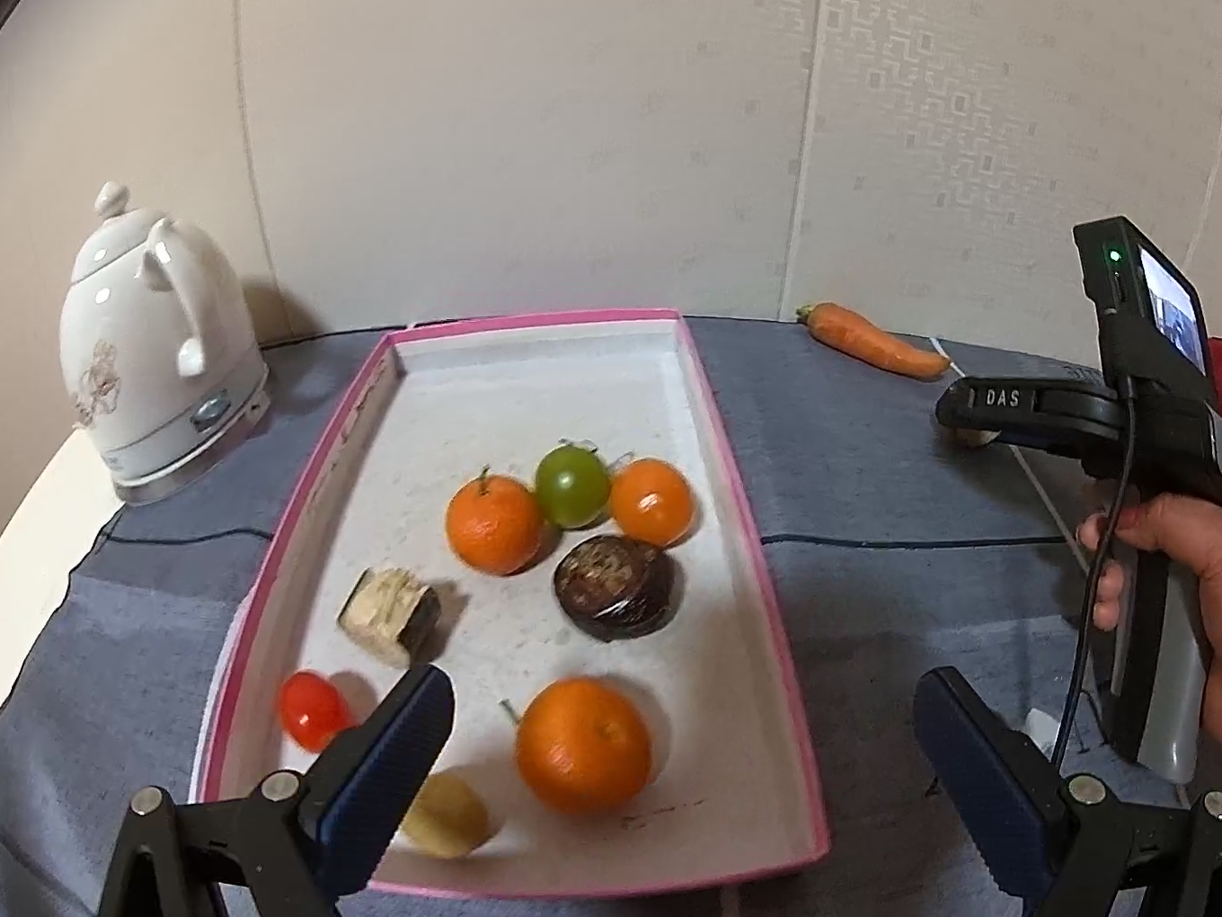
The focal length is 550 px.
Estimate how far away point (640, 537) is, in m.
0.212
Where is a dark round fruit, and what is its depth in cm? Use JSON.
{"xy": [614, 586], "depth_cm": 18.5}
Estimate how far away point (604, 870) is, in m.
0.137
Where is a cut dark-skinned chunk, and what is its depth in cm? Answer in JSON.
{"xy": [389, 618], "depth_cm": 16.4}
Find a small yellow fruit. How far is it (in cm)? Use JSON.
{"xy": [444, 814], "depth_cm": 12.7}
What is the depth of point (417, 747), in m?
0.086
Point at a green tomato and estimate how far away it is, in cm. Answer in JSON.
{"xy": [571, 486], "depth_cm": 21.5}
